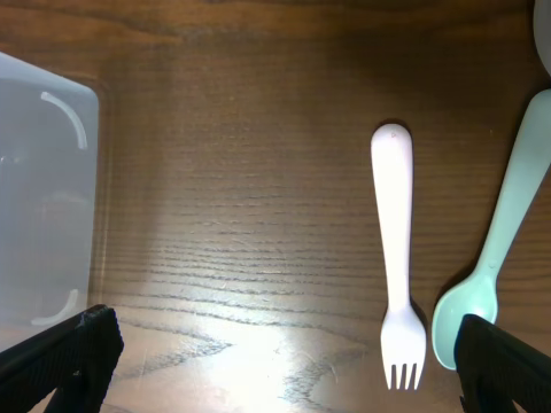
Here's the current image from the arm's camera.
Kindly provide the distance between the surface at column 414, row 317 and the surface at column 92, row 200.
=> Approximately 21 centimetres
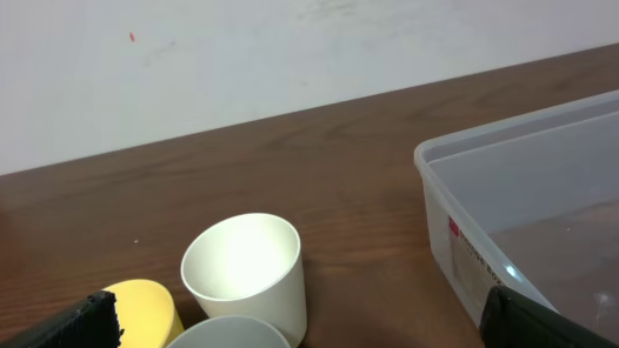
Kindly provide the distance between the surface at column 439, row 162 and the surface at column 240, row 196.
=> Approximately 24 centimetres
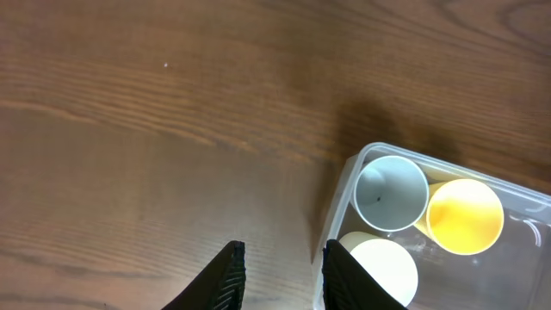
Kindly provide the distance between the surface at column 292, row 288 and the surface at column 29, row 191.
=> Approximately 37 centimetres
